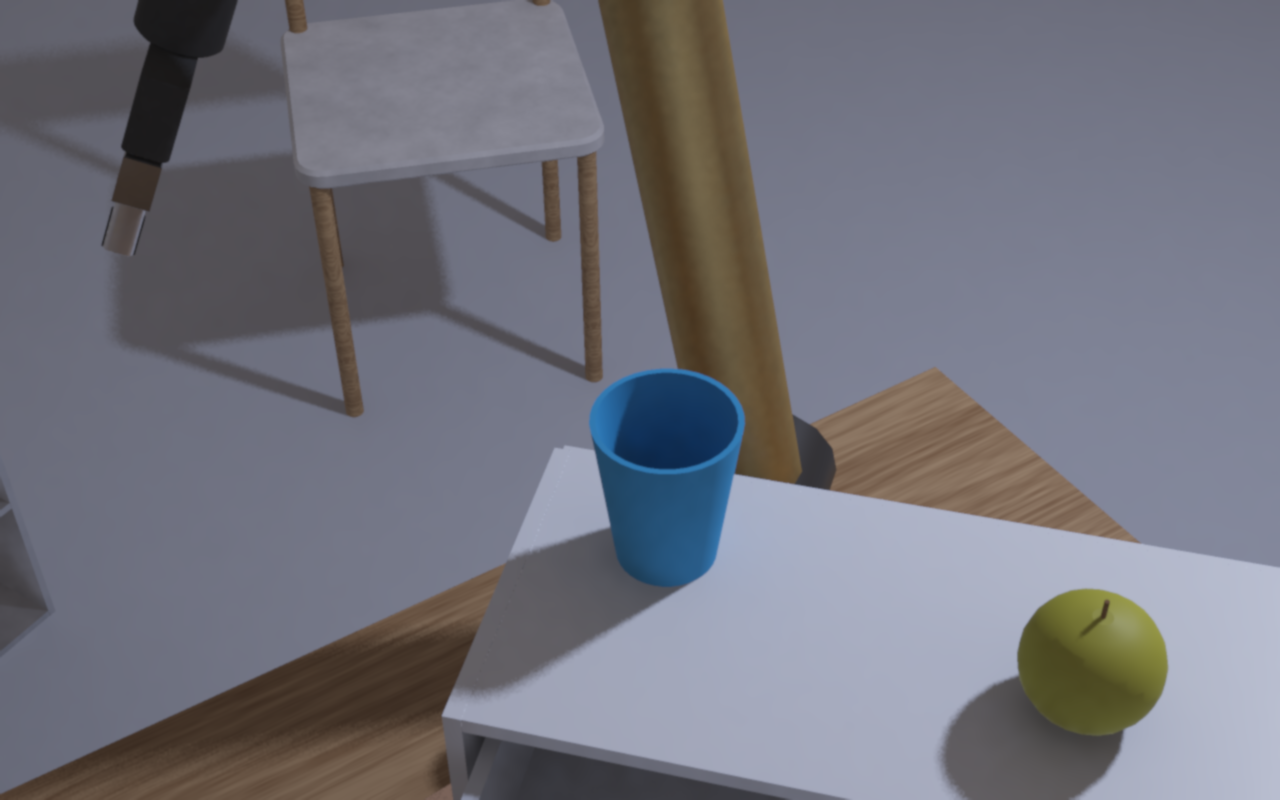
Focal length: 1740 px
Prompt: At what distance from the camera does pixel x=1128, y=235 appear? Answer in meters. Tell me briefly.
Response: By my estimate, pixel x=1128, y=235 is 3.04 m from the camera.

Prompt: what depth is the cup located at x=666, y=504 at
Answer in meters. Use a full sentence.
Response: The distance from the camera to the cup located at x=666, y=504 is 0.82 m.

Prompt: What's the camera's distance to pixel x=267, y=712? Answer in meters. Tell me briefly.
Response: The camera is separated from pixel x=267, y=712 by 1.40 m.

Prompt: What depth would a depth sensor at the camera report for pixel x=910, y=573? Answer in meters. Tell me briefly.
Response: Pixel x=910, y=573 sits 0.87 m from the camera.

Prompt: How far off is pixel x=1202, y=322 from whoever took this picture? Answer in meters. Use a full sentence.
Response: From the viewpoint of this photo, pixel x=1202, y=322 is 2.86 m away.

